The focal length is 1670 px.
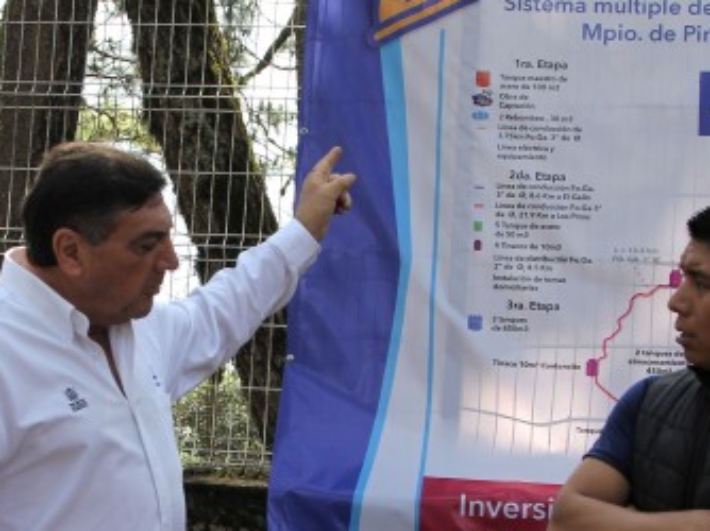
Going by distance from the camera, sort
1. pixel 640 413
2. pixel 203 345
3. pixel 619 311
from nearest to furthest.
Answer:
pixel 640 413
pixel 203 345
pixel 619 311

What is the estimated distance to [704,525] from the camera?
122 inches

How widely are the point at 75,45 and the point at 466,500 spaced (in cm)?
229

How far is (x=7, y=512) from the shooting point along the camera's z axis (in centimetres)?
337

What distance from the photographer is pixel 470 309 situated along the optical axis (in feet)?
19.5

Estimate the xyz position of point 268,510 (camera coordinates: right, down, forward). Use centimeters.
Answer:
(-30, 87, 589)

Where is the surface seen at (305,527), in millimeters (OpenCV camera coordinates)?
(-175, 925, 5868)

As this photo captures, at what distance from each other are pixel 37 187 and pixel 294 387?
2503 millimetres

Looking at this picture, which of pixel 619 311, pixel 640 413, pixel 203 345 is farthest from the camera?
pixel 619 311

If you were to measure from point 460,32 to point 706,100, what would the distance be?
0.88 meters

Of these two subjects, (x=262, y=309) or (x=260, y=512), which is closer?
(x=262, y=309)

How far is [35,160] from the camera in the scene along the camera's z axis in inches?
251

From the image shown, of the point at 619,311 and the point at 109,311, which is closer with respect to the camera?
the point at 109,311

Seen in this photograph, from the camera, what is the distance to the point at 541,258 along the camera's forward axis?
19.5 feet

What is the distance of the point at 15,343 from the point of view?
135 inches

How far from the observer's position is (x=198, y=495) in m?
6.00

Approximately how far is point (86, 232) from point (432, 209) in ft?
8.56

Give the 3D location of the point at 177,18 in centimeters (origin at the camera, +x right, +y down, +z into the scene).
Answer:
(-68, -95, 642)

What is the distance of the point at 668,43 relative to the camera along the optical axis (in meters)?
6.00

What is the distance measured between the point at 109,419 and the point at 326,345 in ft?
8.41

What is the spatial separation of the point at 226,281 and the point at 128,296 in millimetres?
662

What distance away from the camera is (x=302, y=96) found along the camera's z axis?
20.0ft

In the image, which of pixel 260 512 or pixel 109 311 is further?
pixel 260 512
